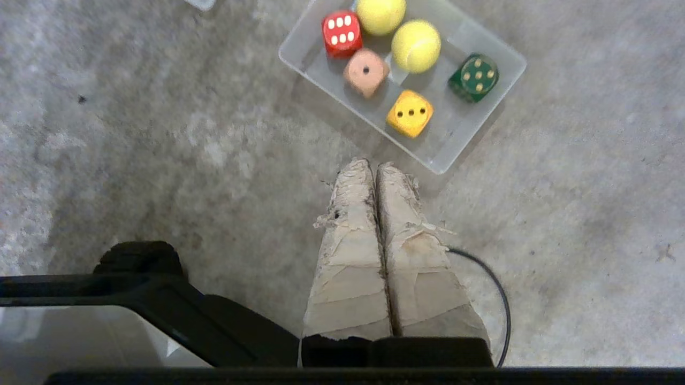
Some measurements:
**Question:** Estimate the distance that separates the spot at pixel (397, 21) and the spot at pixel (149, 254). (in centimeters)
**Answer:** 46cm

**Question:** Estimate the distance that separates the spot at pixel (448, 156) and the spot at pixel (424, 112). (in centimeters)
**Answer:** 7cm

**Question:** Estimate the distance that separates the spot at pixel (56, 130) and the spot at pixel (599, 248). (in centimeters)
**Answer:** 86cm

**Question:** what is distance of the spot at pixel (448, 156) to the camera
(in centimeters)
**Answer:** 47cm

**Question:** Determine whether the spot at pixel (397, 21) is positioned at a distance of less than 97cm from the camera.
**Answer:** yep

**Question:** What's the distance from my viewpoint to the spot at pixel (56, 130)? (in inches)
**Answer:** 21in

